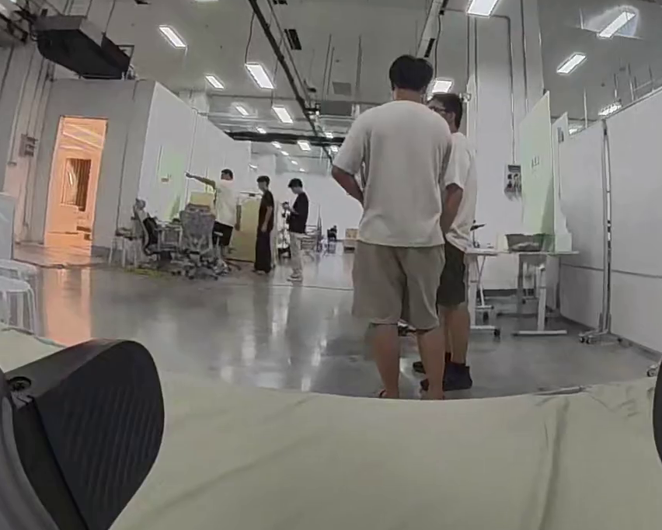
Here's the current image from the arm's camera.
Now determine: the spot at pixel (430, 288) or the spot at pixel (527, 462), which is farther from the camera? Answer: spot at pixel (430, 288)
Now determine: the spot at pixel (131, 66) or the spot at pixel (47, 332), which is farther from the camera? Answer: spot at pixel (131, 66)
Now determine: the spot at pixel (150, 345) or the spot at pixel (353, 511), which is farther from the camera? Answer: spot at pixel (150, 345)
Distance of the spot at pixel (405, 396) relative to the spot at pixel (131, 66)? Use meters. Answer: 7.2
More than 1m between the camera and the spot at pixel (405, 396)? Answer: yes
